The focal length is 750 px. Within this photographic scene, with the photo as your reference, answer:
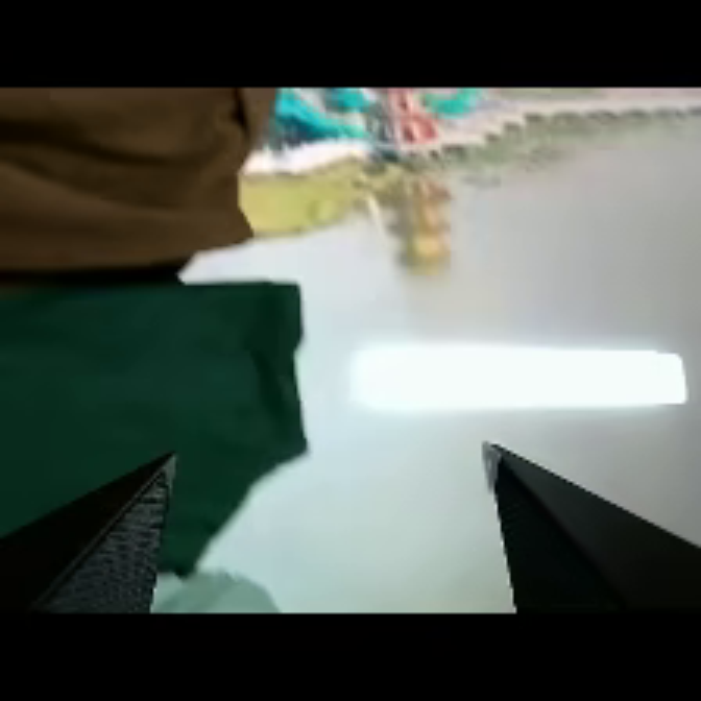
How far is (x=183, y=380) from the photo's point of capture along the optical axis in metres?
0.396

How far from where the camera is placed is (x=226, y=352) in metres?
0.405

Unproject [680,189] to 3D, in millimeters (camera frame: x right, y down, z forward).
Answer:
(228, -112, 483)

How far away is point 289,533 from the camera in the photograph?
1.361 feet

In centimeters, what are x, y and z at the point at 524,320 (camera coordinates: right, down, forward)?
(11.9, -2.5, 45.4)

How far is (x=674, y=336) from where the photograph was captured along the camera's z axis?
18.26 inches

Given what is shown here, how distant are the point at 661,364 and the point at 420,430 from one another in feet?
0.517

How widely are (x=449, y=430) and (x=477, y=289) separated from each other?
8.8 cm

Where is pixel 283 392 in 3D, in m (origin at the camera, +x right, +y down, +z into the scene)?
(-0.024, 0.017, 0.419)

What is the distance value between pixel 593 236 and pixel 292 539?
26.1 cm

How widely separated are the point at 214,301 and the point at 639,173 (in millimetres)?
286

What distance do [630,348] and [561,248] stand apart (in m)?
0.074

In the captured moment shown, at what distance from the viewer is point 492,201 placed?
464mm

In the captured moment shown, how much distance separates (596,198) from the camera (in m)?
0.474

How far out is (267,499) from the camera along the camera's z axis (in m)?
0.416

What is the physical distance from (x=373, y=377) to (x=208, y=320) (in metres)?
0.102

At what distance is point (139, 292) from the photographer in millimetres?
397

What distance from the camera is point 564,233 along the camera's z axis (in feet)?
1.532
